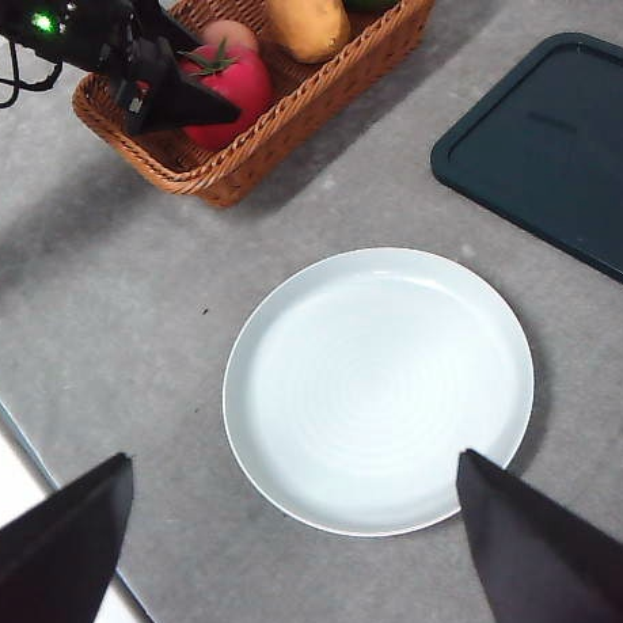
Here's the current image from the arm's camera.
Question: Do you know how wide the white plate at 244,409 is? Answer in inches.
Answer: Around 7.2 inches.

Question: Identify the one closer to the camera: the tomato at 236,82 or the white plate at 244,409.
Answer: The white plate.

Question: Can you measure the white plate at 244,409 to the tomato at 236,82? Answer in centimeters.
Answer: Around 25.0 centimeters.

